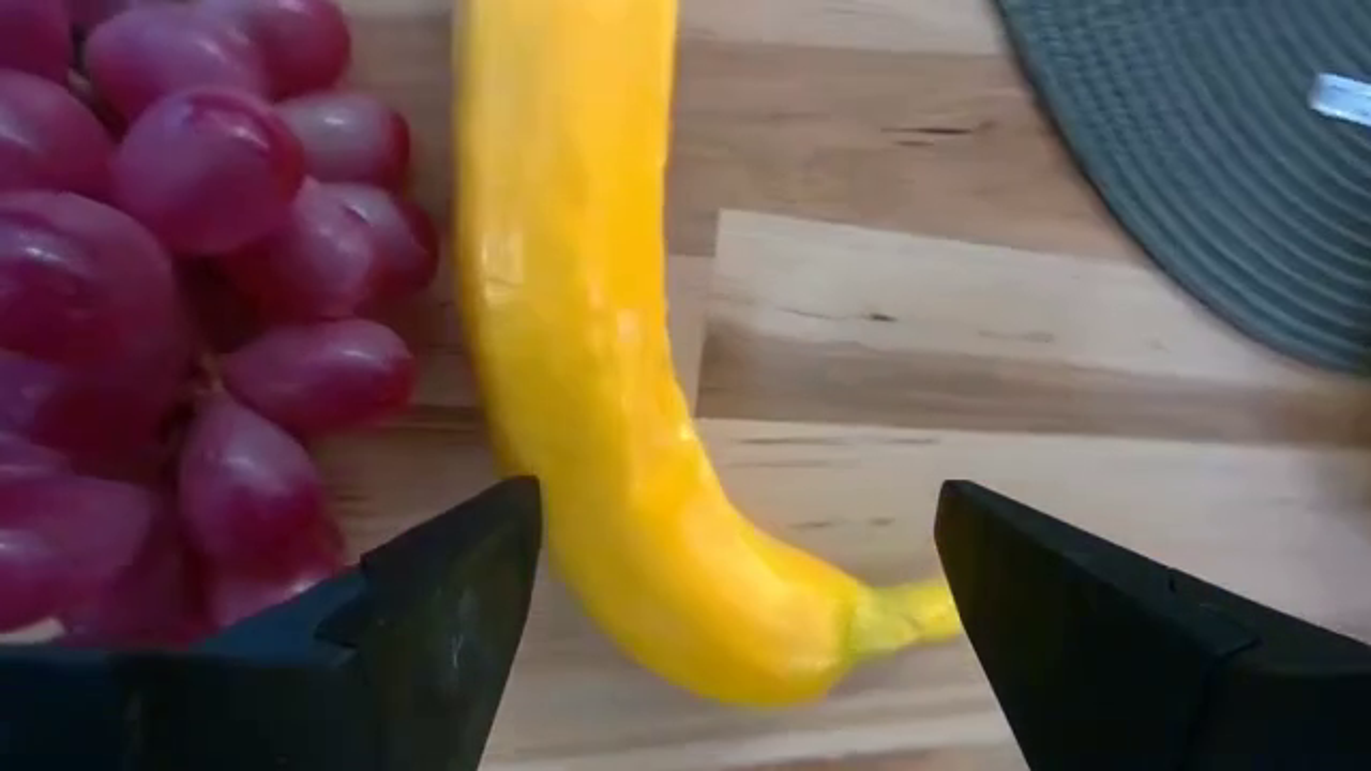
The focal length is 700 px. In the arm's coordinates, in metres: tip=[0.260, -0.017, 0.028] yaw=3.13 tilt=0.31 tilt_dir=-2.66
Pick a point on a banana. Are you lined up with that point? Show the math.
Banana: pixel (744, 620)
Where the gripper would land: (723, 481)
Offset right in the picture: about 0.003 m
Offset up in the picture: about -0.026 m
Picture right, in the arm's axes = (cos(yaw), sin(yaw)) = (cos(3.13), sin(3.13)) = (-1.000, 0.012)
Picture up, in the arm's axes = (-sin(yaw), cos(yaw)) = (-0.012, -1.000)
Move = offset right * picture right + offset up * picture up = 0.003 * (-1.000, 0.012) + (-0.026) * (-0.012, -1.000) = (-0.003, 0.026) m
New position = tip + move = (0.260, -0.017) + (-0.003, 0.026) = (0.257, 0.009) m
Distance to move = sqrt((-0.003)^2 + 0.026^2) = 0.026 m
Lined up (within 0.02 m)? 0.026 >= 0.02, so no
